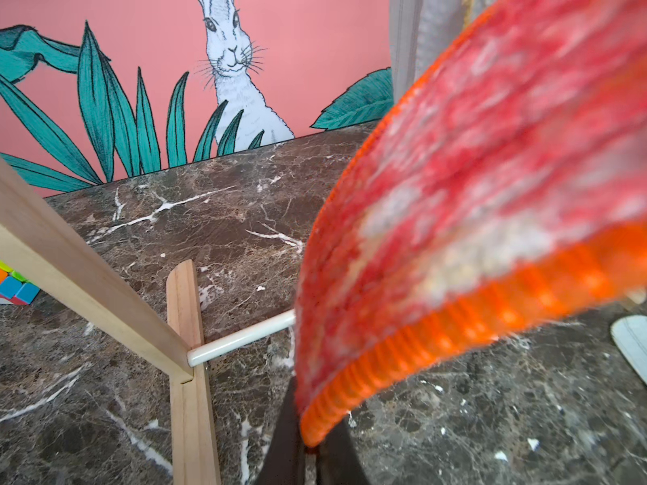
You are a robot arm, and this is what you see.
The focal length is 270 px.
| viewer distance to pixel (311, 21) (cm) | 39.4 |
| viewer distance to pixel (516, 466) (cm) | 21.3 |
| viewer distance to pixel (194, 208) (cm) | 37.5 |
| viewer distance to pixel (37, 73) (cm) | 32.0 |
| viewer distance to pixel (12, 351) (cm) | 26.0 |
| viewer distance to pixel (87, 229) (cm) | 35.4 |
